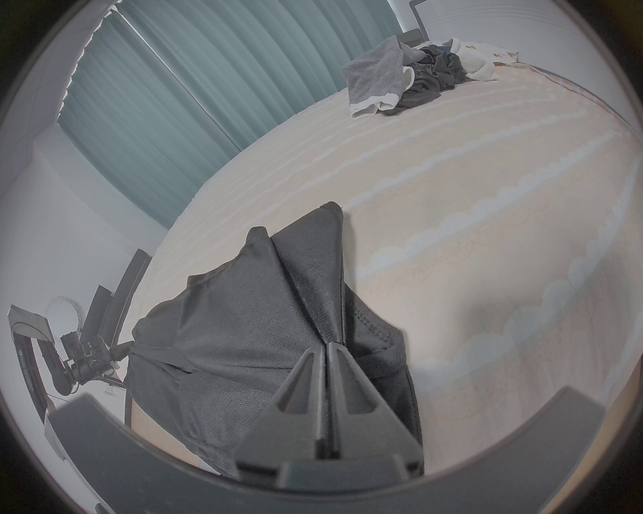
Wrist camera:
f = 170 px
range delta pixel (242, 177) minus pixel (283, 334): 0.374 m.
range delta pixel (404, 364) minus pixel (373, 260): -0.048 m.
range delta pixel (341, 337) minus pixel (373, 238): -0.040 m.
